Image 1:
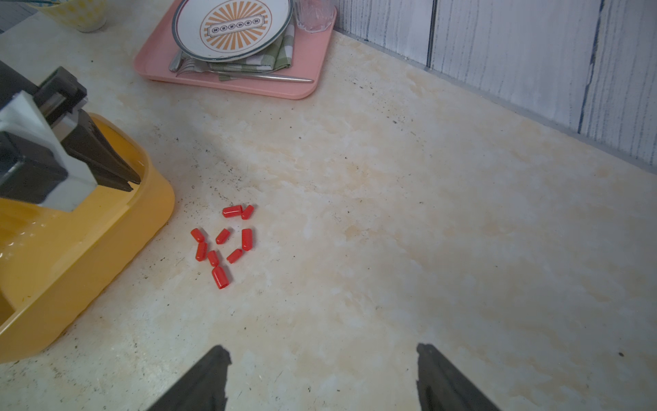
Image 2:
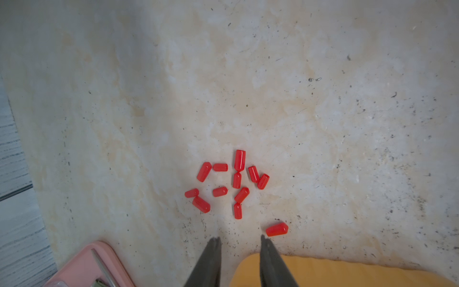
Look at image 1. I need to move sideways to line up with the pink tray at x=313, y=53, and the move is 22 millimeters left.
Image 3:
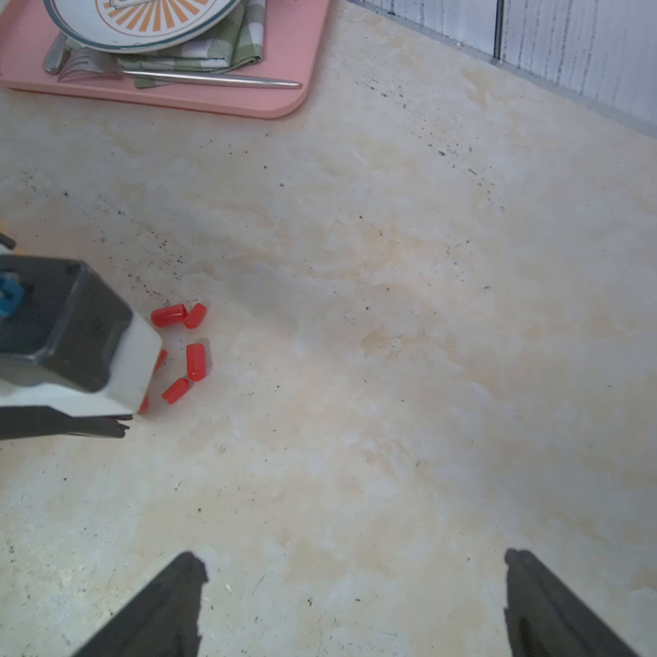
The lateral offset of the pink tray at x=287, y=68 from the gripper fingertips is 68 millimeters left.
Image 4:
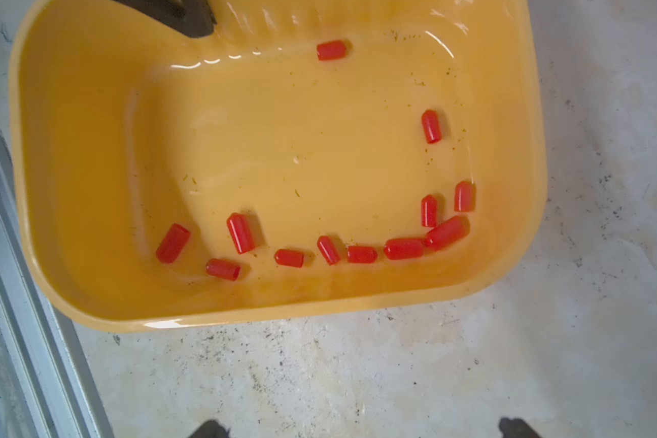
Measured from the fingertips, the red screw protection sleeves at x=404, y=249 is 130 millimeters away.
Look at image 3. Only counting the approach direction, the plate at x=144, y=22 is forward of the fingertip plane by 355 millimeters.
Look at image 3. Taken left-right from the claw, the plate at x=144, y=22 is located 195 millimeters left.
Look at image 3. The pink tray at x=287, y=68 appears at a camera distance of 337 millimeters.
